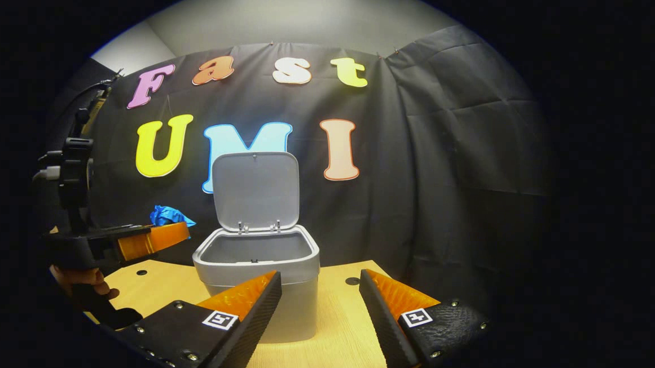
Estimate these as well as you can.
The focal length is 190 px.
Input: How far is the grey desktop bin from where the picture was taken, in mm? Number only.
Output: 244
